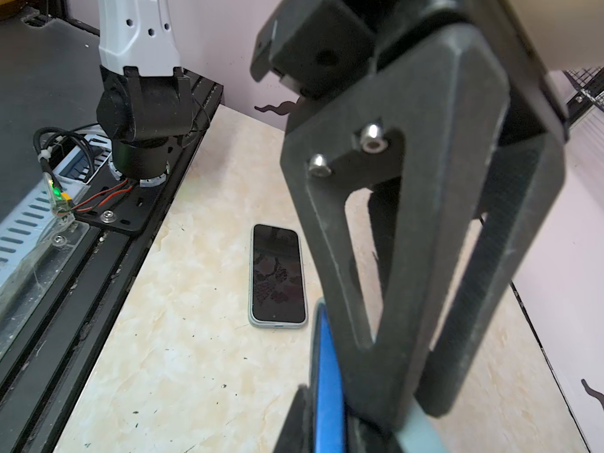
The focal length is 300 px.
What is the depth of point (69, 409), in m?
0.26
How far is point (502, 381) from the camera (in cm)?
49.3
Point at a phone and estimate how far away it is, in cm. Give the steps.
Position in the image: (277, 287)
Endpoints: (250, 275), (302, 275)
Apparent size = 302 - 250 = 52 px
Actual size ~ 7.2 cm
Distance = focal length * actual size / apparent size = 300 * 7.2 / 52 = 41.5 cm
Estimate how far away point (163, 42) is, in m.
0.31
